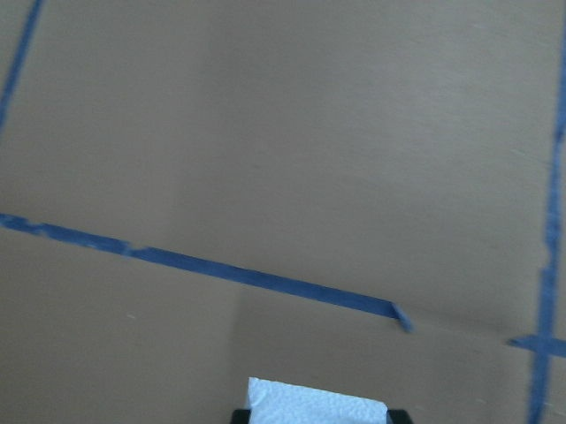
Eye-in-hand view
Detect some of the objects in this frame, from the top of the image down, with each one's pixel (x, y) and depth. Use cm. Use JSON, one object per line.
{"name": "blue tape strip", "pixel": [12, 78], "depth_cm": 31.6}
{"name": "blue tape strip", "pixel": [317, 292], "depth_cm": 26.4}
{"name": "blue tape strip", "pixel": [543, 344], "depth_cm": 24.5}

